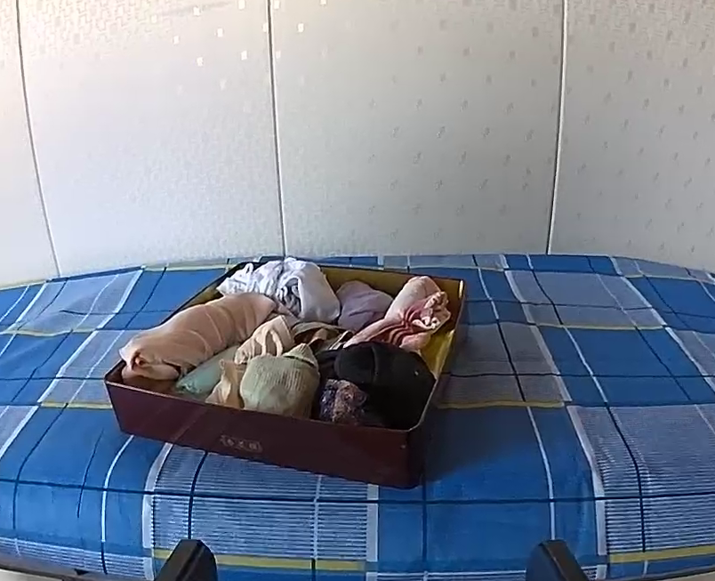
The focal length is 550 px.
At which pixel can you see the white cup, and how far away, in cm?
The camera can't see the white cup from here.
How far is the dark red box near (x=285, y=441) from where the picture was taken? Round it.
Estimated at 40cm.
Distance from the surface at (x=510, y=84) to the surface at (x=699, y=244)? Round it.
Straight line: 42cm.
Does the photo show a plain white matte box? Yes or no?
no
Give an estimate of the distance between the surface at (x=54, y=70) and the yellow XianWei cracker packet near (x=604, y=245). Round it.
I don't see a yellow XianWei cracker packet.
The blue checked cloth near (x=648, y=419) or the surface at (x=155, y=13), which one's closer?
Going with the blue checked cloth near (x=648, y=419).
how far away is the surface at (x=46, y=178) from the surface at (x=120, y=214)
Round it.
15cm
